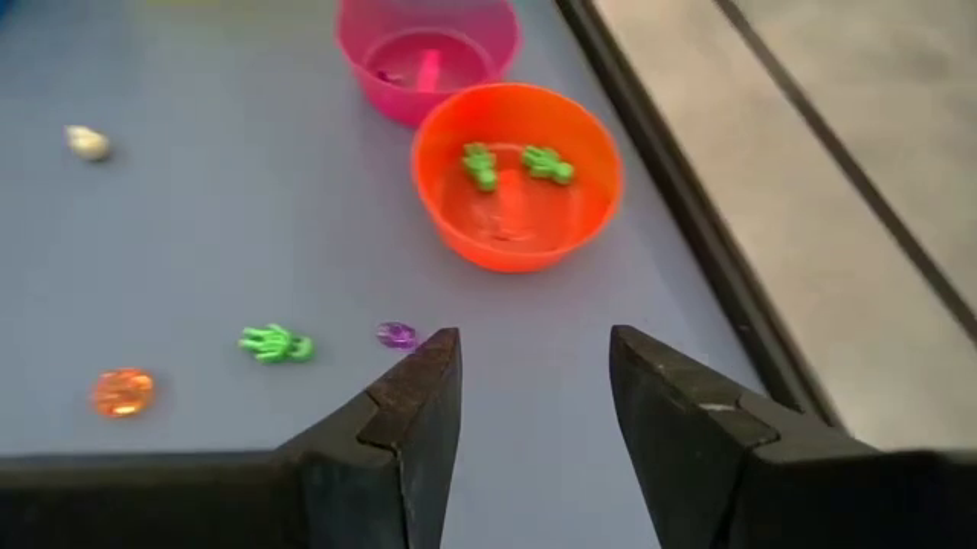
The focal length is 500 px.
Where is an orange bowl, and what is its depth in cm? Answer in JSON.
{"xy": [513, 227], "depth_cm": 30.9}
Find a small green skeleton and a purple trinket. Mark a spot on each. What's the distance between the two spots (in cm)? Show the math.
Small green skeleton: at (277, 345), depth ~ 25.7 cm
Purple trinket: at (394, 334), depth ~ 27.4 cm
Difference in the image plane ~ 5.8 cm
Depth difference = 27.4 - 25.7 = 1.7 cm
Distance = sqrt(difference in the image plane**2 + depth difference**2) = sqrt(5.8**2 + 1.7**2) = 6.0 cm
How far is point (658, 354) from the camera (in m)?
0.088
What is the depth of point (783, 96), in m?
1.569
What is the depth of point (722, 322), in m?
0.301
